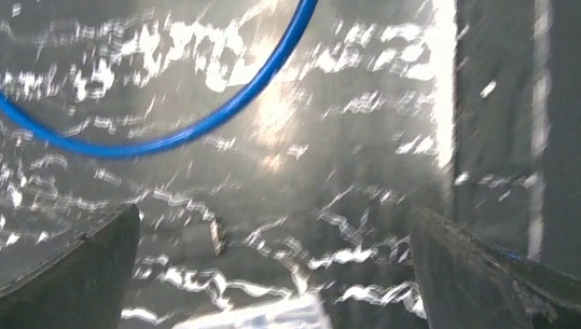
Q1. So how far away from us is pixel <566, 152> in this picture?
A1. 38.4cm

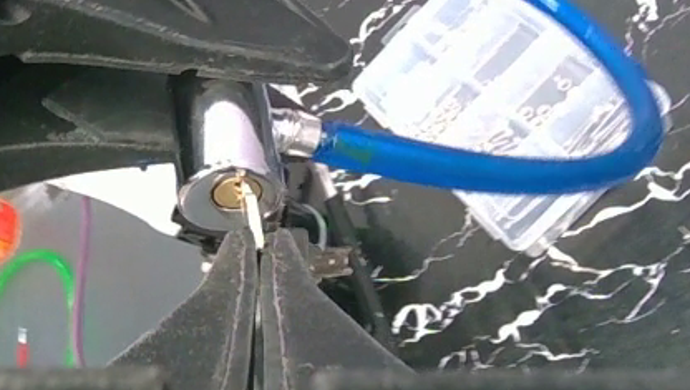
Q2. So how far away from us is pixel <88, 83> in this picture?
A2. 18.8cm

